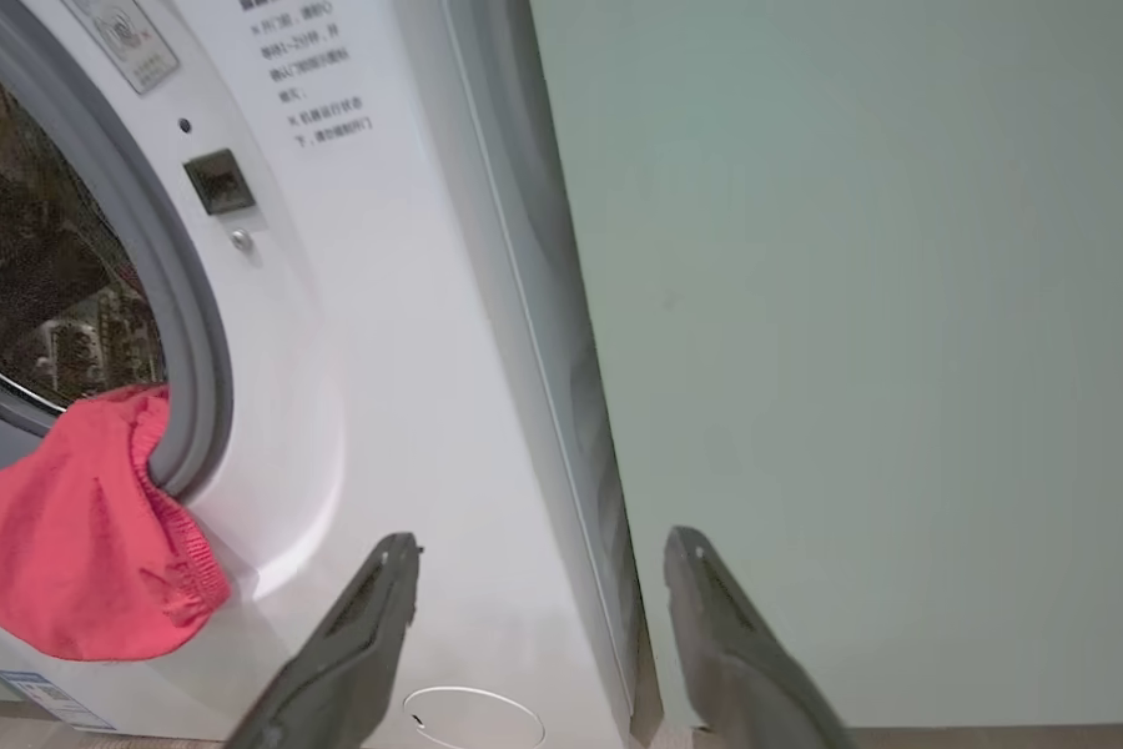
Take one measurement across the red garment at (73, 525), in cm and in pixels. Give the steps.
Actual span ≈ 14.8 cm
Endpoints: (46, 437), (115, 659)
Apparent span = √((115 − 46)² + (659 − 437)²) = 232 px
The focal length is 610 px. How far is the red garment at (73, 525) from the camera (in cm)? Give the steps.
Depth = focal length × actual span ÷ apparent span = 610 × 14.8 ÷ 232 = 38.9 cm
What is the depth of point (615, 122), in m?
0.20
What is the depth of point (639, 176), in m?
0.21
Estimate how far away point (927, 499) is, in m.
0.28
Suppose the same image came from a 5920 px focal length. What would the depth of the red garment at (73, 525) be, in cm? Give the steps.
Depth = focal length × actual span ÷ apparent span = 5920 × 14.8 ÷ 232 = 377.7 cm
